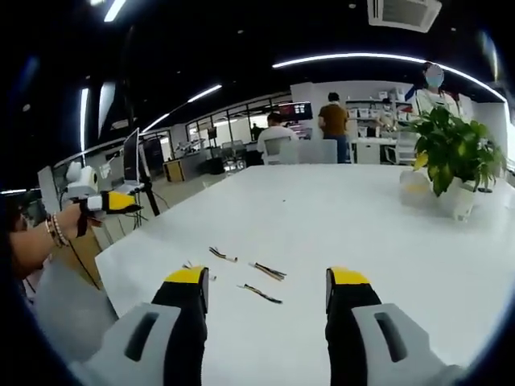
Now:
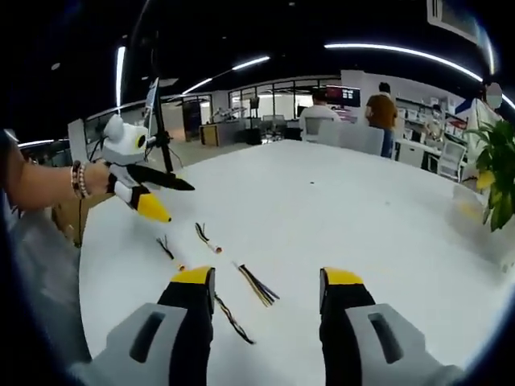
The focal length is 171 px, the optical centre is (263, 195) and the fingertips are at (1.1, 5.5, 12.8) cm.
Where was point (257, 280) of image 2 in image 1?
[270, 269]
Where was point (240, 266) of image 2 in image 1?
[255, 264]
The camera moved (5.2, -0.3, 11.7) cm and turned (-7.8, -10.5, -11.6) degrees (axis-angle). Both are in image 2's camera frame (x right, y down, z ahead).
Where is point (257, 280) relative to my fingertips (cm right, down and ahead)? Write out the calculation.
Same point in image 1: (270, 269)
Lens distortion: small
Without the rotation = (270, 269) rotated by (7.8, 10.5, 11.6) degrees = (288, 247)
Shift in y = 247 - 280 = -33 px
Pixels from centre = 247 - 195 = 52 px
Depth = (focal length * move down - pixels from centre * move ahead) / shift = (171 * (-0.3) - 52 * 11.7) / (-33) = (-51.3 - 608.4) / (-33) = -659.7 / (-33) = 20.0 cm
Right of the camera ~ -0.7 cm
Down from the camera ~ 10.9 cm
Offset = (right, down, depth) - fingertips = (-0.7, 10.9, 20.0) - (1.1, 5.5, 12.8) = (-1.8, 5.4, 7.2) cm
Between the fingers? no
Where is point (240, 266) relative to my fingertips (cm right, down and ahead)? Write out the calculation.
Same point in image 1: (255, 264)
Lens distortion: small
Without the rotation = (255, 264) rotated by (7.8, 10.5, 11.6) degrees = (275, 239)
Shift in x = 275 - 240 = 35 px
Pixels from centre = 275 - 263 = 12 px
Depth = (focal length * move right - pixels from centre * move ahead) / shift = (171 * 5.2 - 12 * 11.7) / 35 = (889.2 - 140.4) / 35 = 748.8 / 35 = 21.4 cm
Right of the camera ~ -3.1 cm
Down from the camera ~ 9.6 cm
Offset = (right, down, depth) - fingertips = (-3.1, 9.6, 21.4) - (1.1, 5.5, 12.8) = (-4.2, 4.1, 8.6) cm
Between the fingers? no
